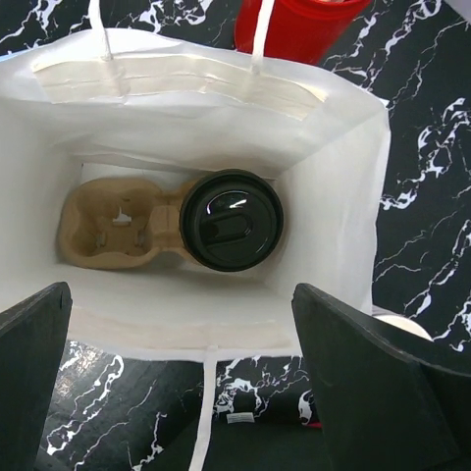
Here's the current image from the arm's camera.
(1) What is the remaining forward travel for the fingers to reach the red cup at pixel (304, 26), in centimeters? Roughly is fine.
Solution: 26 cm.
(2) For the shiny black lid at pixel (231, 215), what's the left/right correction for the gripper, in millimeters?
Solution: 40 mm to the right.
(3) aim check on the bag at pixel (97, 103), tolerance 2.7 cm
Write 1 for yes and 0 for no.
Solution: 0
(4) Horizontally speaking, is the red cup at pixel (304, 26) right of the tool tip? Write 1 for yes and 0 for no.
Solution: 1
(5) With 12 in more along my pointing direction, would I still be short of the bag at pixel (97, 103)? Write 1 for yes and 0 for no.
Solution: 0
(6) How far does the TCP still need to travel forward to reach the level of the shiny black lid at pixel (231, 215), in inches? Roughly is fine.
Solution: 5 in.
